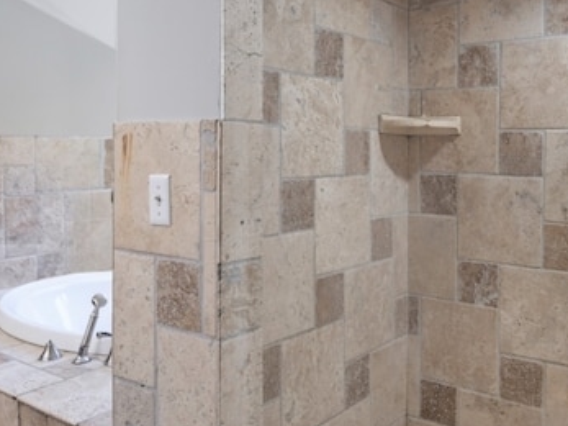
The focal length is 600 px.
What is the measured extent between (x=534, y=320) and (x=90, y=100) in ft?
8.91

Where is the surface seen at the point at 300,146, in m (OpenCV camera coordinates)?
(0.05, -0.20, 1.82)

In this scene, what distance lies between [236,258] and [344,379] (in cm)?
88

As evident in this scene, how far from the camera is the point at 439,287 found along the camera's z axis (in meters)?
2.23

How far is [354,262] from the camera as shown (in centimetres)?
204

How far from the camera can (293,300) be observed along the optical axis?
1.82 metres

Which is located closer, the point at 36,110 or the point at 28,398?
the point at 28,398

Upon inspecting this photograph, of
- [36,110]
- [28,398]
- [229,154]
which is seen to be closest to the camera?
[229,154]

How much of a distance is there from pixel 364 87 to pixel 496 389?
3.83 feet

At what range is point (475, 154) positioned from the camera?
6.95 ft

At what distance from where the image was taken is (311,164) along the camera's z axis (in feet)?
6.10

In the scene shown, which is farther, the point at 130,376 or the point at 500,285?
the point at 500,285

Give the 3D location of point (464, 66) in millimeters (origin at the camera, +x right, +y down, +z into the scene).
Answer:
(651, -528, 2128)

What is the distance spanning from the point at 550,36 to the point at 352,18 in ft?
2.16

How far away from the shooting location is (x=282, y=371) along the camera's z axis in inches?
70.5

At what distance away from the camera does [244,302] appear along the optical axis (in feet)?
4.48

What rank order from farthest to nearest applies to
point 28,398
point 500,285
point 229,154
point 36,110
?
point 36,110 → point 500,285 → point 28,398 → point 229,154

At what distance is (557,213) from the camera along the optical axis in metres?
1.94

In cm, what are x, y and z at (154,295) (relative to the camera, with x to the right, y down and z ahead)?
(-30, 20, 145)

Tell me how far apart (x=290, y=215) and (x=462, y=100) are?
83 cm

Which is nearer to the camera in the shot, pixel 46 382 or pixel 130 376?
pixel 130 376

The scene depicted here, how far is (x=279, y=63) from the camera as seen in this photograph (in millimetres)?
1750

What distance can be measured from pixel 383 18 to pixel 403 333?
1177 mm
